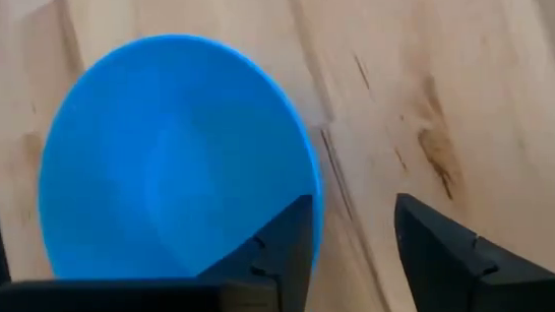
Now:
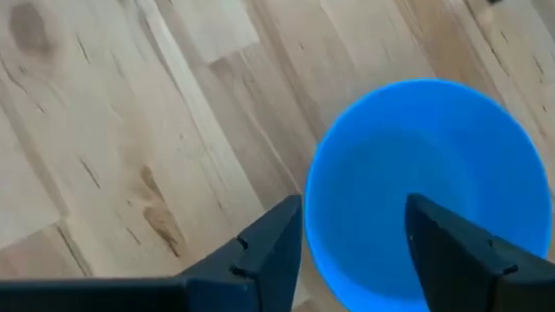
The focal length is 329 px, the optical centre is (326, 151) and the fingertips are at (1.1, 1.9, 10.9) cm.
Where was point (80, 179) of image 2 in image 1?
[351, 83]
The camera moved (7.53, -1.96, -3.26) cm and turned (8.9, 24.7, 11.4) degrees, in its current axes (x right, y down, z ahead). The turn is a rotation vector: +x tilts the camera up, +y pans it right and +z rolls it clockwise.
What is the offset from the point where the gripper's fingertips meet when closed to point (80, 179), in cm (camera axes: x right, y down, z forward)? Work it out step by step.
Match in image 1: (351, 83)
Lens distortion: small
Corrected for the turn = (351, 83) rotated by (-8.9, -24.7, -11.4) degrees = (196, 144)
Parallax in x = 196 - 80 = 116 px
Pixels from centre = 196 - 326 = -130 px
Depth = (focal length · move right - pixels from centre · move ahead) / parallax = (329 · 7.53 - (-130) · (-3.26)) / 116 = (2477.37 - 423.8) / 116 = 2053.57 / 116 = 17.7 cm
Right of the camera ≈ -13.4 cm
Down from the camera ≈ 1.5 cm
From the fingertips = (right, down, depth) - fingertips = (-13.4, 1.5, 17.7) - (1.1, 1.9, 10.9) = (-14.5, -0.4, 6.8) cm
Between the fingers? no
